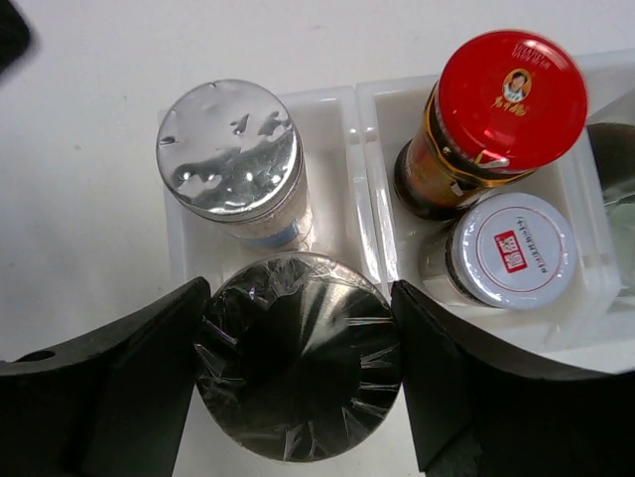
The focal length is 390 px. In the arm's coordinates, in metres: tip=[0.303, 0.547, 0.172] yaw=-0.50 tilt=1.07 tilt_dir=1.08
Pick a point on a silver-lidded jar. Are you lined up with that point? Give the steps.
Silver-lidded jar: at (230, 158)
Going straight down, the gripper lands at: (301, 287)
Offset right in the picture ≈ -0.028 m
Offset up in the picture ≈ 0.049 m
Picture right, in the arm's axes = (cos(yaw), sin(yaw)) = (cos(-0.50), sin(-0.50)) = (0.878, -0.479)
Picture up, in the arm's axes = (-sin(yaw), cos(yaw)) = (0.479, 0.878)
Move = offset right × picture right + offset up × picture up = -0.028 × (0.878, -0.479) + 0.049 × (0.479, 0.878) = (-0.001, 0.056) m
New position = tip + move = (0.303, 0.547) + (-0.001, 0.056) = (0.302, 0.603) m
Distance to move = √((-0.001)² + 0.056²) = 0.056 m
Lined up (within 0.02 m)? 0.056 ≥ 0.02, so no
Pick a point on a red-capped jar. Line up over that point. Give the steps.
Red-capped jar: at (506, 111)
Going straight down, the gripper lands at: (301, 287)
Offset right in the picture ≈ 0.086 m
Offset up in the picture ≈ 0.076 m
Picture right, in the arm's axes = (cos(yaw), sin(yaw)) = (cos(-0.50), sin(-0.50)) = (0.878, -0.479)
Picture up, in the arm's axes = (-sin(yaw), cos(yaw)) = (0.479, 0.878)
Move = offset right × picture right + offset up × picture up = 0.086 × (0.878, -0.479) + 0.076 × (0.479, 0.878) = (0.112, 0.026) m
New position = tip + move = (0.303, 0.547) + (0.112, 0.026) = (0.415, 0.573) m
Distance to move = √(0.112² + 0.026²) = 0.115 m
Already lined up (within 0.02 m)? 0.115 ≥ 0.02, so no
